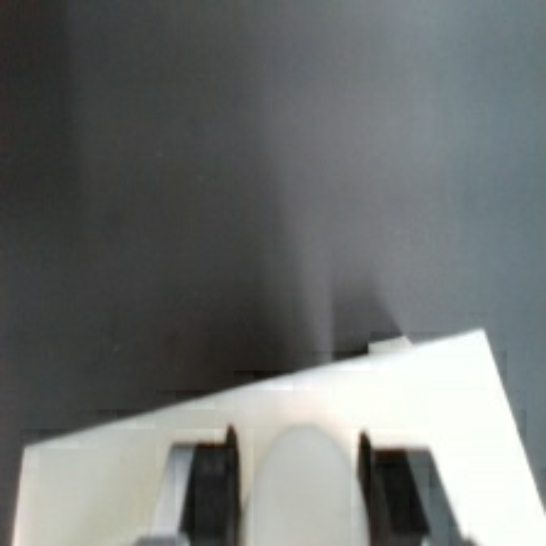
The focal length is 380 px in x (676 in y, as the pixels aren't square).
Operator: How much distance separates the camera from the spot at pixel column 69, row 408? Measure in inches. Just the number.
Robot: 7.1
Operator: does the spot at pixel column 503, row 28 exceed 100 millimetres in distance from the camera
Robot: Yes
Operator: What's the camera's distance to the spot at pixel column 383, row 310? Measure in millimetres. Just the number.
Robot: 203
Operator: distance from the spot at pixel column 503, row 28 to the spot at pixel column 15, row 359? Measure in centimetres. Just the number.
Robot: 25.2
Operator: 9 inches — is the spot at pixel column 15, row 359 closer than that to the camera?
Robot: Yes
